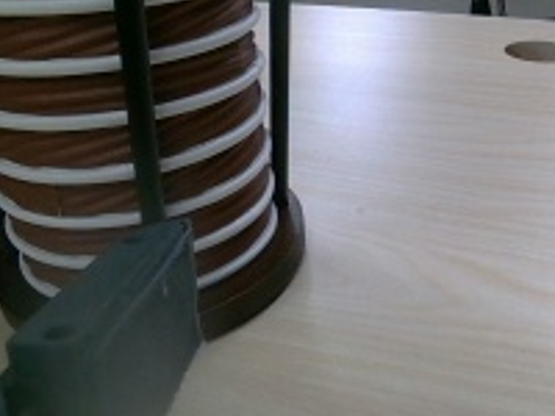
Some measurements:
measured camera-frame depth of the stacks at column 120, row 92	15.8 centimetres
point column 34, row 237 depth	18.6 centimetres
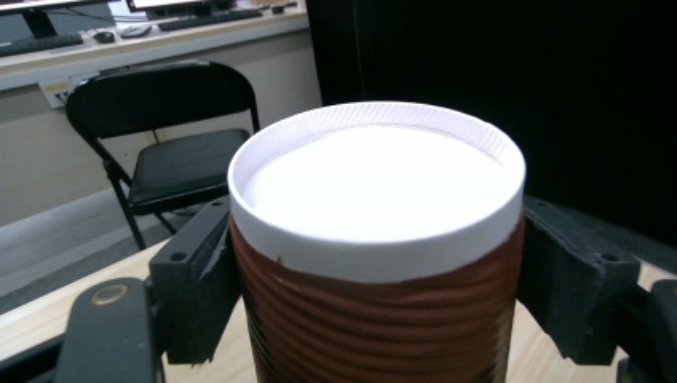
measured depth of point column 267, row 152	9.1 centimetres
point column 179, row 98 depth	87.0 centimetres
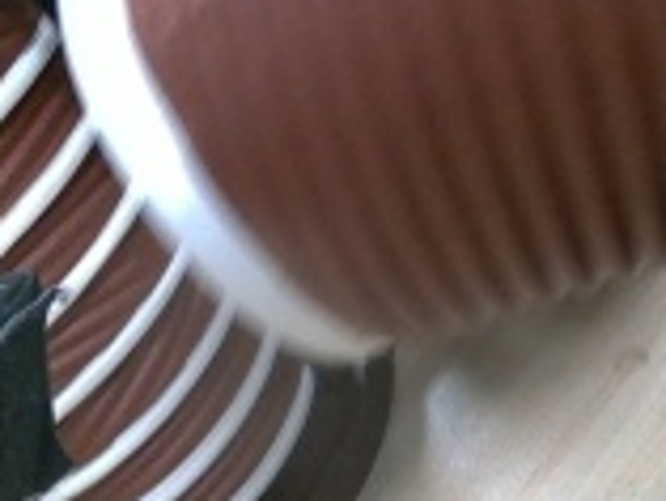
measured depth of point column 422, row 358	20.6 centimetres
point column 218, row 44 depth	8.1 centimetres
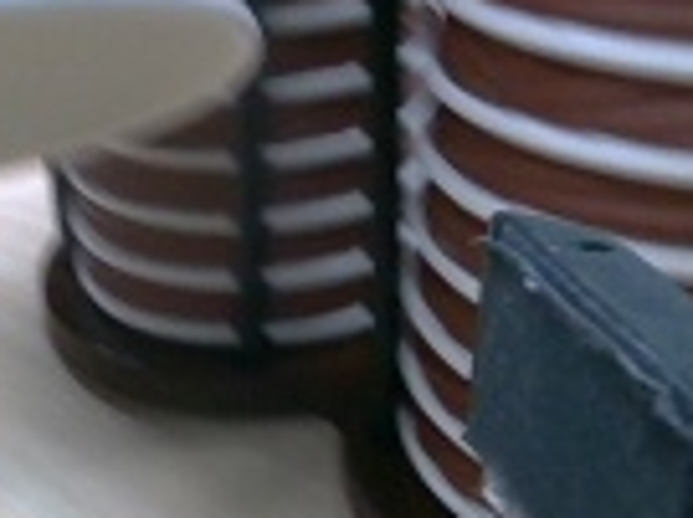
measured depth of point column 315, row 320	25.0 centimetres
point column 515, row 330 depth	10.9 centimetres
